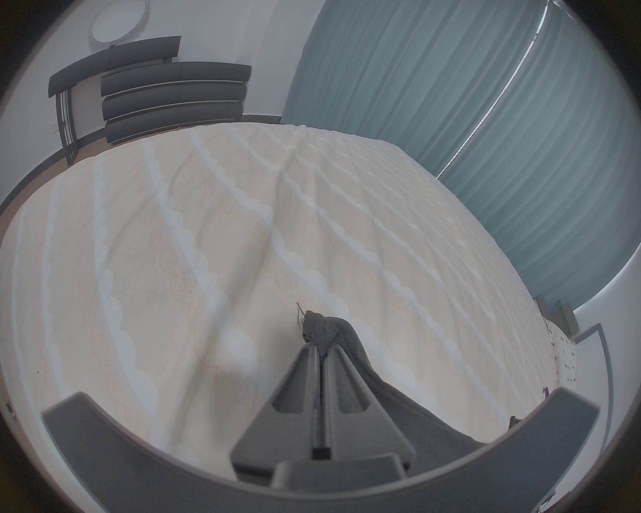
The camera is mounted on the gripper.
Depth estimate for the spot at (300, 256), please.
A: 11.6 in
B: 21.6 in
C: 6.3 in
C

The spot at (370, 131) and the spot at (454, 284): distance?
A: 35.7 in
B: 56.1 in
B

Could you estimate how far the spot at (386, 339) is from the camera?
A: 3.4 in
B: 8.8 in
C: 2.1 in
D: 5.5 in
D

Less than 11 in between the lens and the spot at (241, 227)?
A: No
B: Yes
B

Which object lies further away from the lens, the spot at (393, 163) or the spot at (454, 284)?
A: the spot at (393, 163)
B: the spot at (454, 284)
A

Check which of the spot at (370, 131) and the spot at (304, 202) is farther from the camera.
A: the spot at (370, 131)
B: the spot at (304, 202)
A

